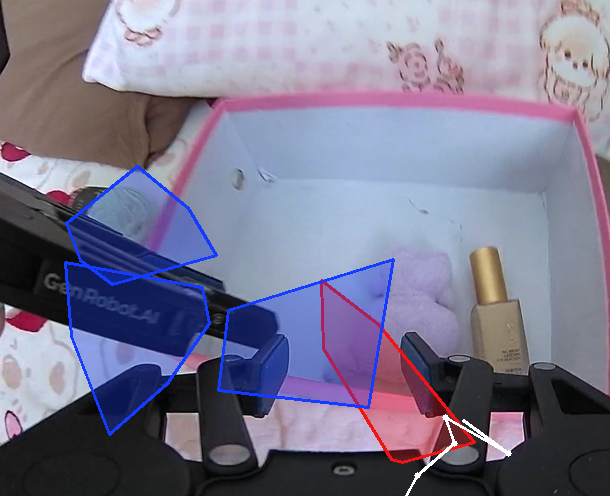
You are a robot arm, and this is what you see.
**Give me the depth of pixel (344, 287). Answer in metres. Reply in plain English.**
About 0.317 metres from the camera.

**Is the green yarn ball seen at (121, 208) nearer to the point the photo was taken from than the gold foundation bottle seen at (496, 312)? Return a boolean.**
false

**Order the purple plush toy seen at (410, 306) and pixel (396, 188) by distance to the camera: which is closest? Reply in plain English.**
The purple plush toy seen at (410, 306), I think.

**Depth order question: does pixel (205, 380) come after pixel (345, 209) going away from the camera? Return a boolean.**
false

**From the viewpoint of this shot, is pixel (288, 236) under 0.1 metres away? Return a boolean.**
false

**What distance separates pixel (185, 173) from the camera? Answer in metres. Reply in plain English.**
Depth: 0.283 metres.

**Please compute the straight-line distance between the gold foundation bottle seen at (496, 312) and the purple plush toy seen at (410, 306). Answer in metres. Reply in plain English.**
Looks like 0.062 metres.

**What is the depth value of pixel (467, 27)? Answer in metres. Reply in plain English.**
Somewhere near 0.311 metres.

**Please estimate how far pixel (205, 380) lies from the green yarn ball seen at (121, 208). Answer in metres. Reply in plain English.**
I'd say 0.326 metres.

